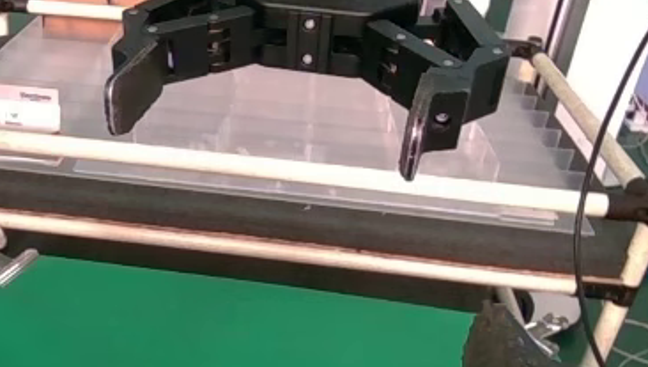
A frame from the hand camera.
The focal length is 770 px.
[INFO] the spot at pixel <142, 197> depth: 3.3 feet.
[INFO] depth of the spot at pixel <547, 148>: 4.1 feet.
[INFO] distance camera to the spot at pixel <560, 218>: 3.5 feet.
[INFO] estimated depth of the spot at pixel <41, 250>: 3.3 feet.
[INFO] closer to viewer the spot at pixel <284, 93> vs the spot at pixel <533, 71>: The spot at pixel <284, 93>.
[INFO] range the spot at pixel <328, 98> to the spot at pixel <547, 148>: 1.1 feet.
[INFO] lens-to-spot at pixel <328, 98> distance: 4.3 feet.
